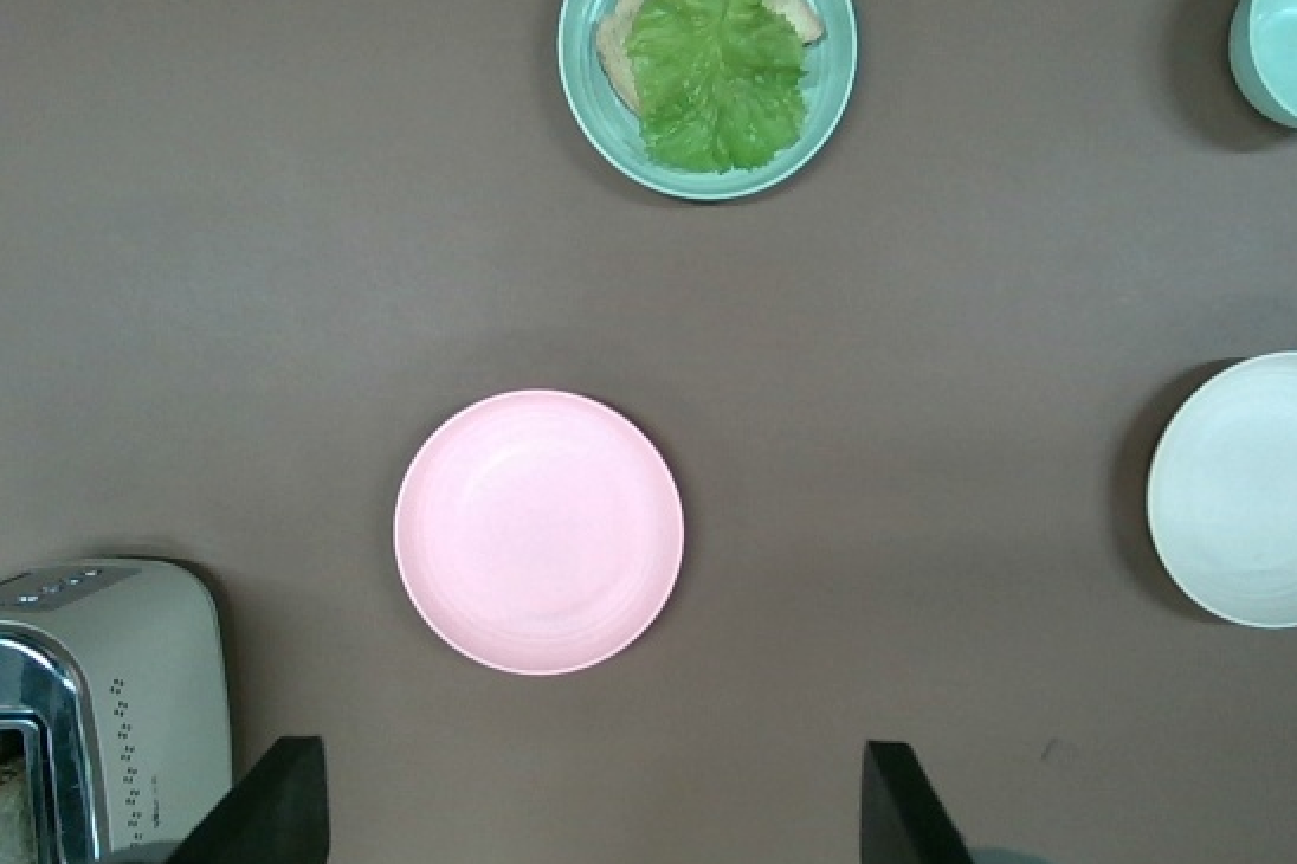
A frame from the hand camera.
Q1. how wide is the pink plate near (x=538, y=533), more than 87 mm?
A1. Yep

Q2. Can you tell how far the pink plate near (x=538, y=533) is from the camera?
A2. About 65.5 cm

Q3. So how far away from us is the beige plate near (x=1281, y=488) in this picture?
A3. About 66.2 cm

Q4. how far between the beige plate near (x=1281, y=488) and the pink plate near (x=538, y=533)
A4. About 54.0 cm

